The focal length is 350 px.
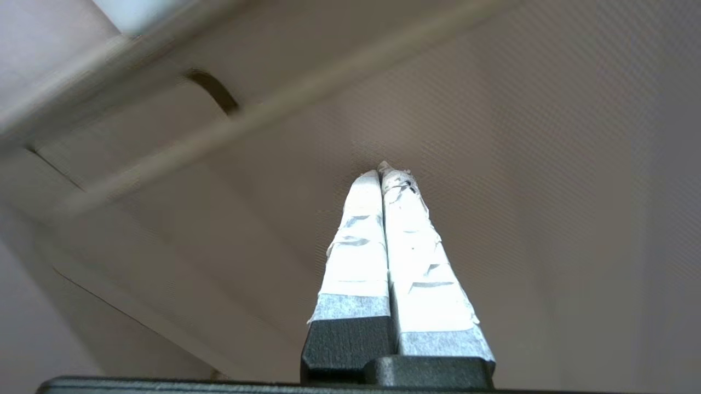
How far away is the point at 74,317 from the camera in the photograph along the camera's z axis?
2.944 feet

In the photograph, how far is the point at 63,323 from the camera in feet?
2.93

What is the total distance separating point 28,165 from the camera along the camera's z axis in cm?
51.6

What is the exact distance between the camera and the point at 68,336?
902mm

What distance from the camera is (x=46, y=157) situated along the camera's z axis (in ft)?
1.62
